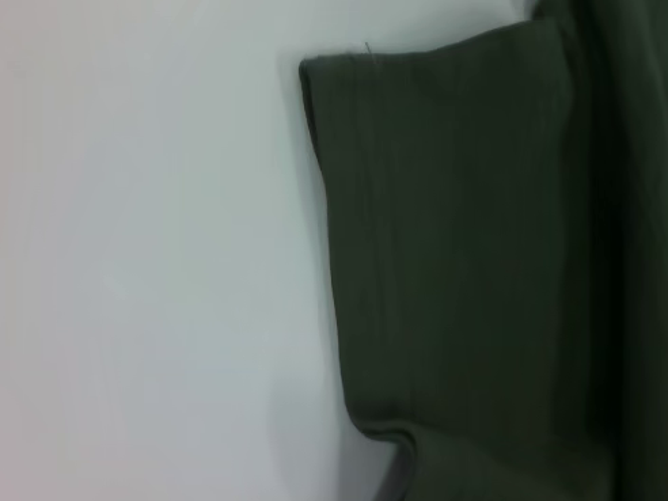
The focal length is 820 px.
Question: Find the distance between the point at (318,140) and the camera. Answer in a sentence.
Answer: The point at (318,140) has a depth from the camera of 20.7 centimetres.

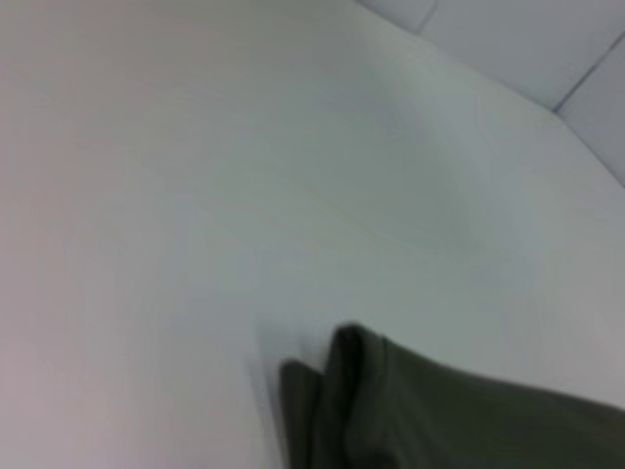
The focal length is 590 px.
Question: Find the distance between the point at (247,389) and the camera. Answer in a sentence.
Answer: The point at (247,389) has a depth from the camera of 26.1 centimetres.

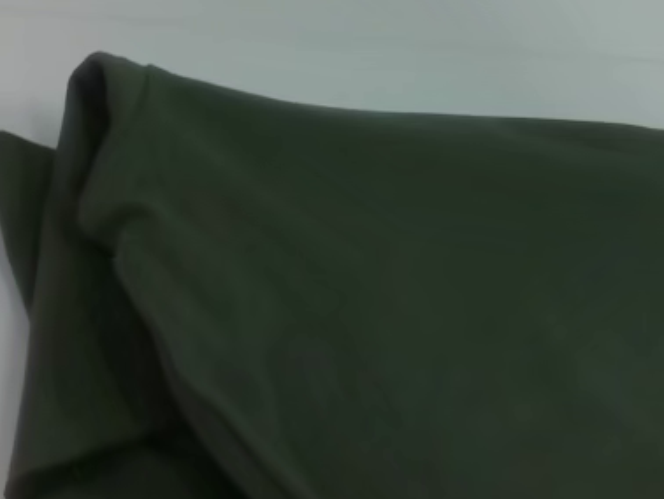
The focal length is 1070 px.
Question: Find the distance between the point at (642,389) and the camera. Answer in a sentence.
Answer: The point at (642,389) has a depth from the camera of 33.2 centimetres.

